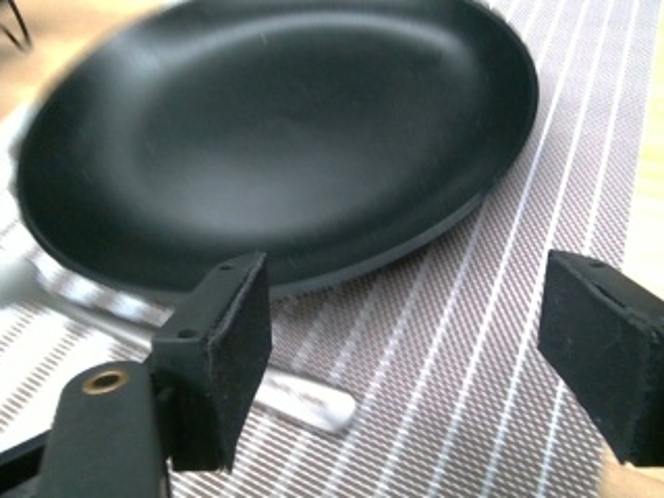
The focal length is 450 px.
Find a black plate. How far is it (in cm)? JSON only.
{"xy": [295, 129], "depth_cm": 20.8}
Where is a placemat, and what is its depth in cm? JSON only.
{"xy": [472, 428], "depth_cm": 13.4}
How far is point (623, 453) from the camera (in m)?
0.073
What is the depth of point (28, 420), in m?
0.145
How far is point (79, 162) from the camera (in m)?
0.191
